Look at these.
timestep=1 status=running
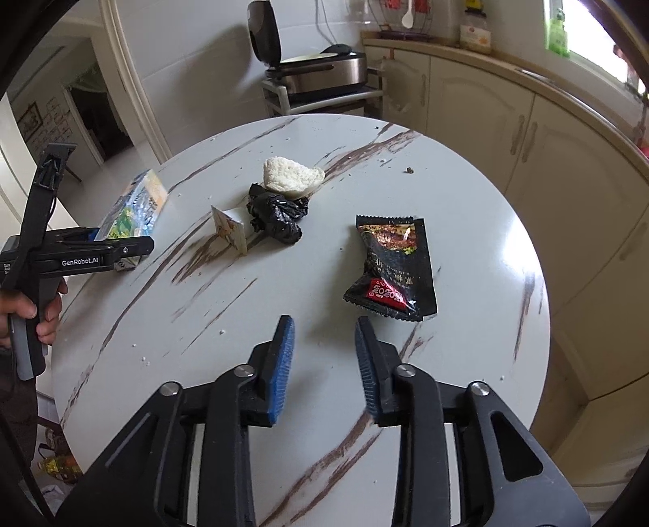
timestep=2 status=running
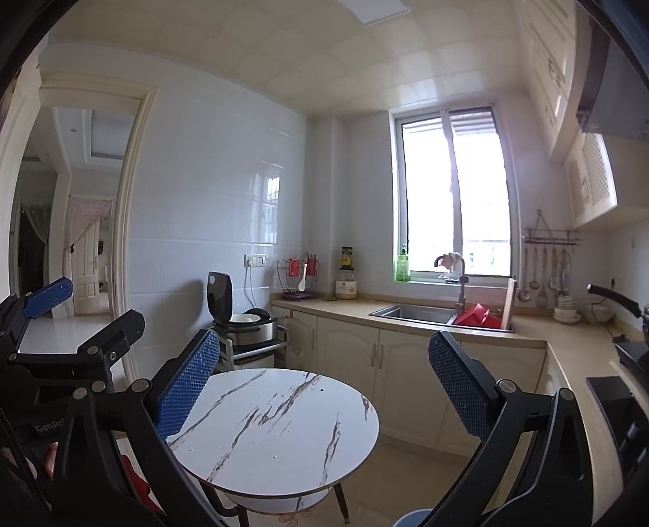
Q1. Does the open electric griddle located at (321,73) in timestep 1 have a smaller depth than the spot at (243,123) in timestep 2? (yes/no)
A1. yes

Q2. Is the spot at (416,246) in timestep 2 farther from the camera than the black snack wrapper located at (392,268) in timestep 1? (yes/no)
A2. yes

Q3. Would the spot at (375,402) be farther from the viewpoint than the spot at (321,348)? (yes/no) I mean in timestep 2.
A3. no

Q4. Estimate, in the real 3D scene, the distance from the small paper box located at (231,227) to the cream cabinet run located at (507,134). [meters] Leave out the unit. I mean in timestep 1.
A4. 0.784

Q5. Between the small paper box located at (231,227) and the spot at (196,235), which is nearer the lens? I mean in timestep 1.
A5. small paper box located at (231,227)

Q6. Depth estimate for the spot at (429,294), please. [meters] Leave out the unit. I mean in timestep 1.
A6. 0.131

